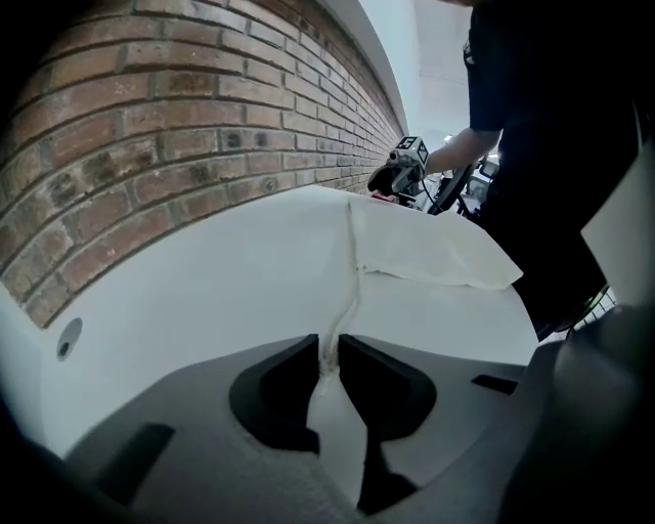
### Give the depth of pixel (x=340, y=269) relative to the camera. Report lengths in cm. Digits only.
18.3

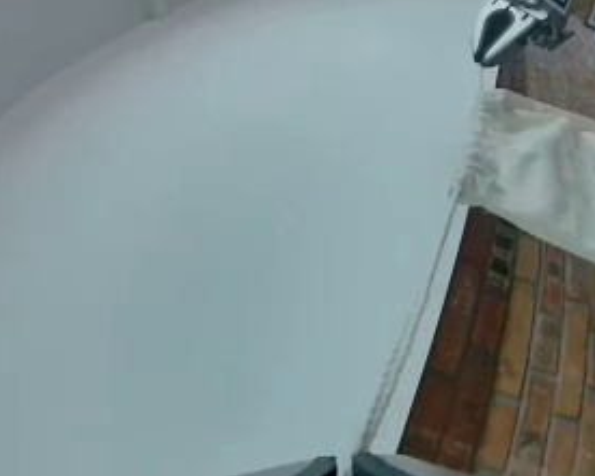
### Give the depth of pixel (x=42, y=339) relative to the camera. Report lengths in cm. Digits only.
40.5

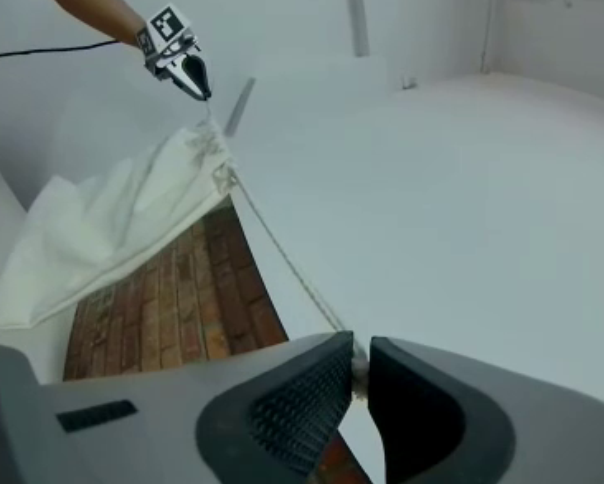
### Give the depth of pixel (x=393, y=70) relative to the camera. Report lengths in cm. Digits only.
98.1

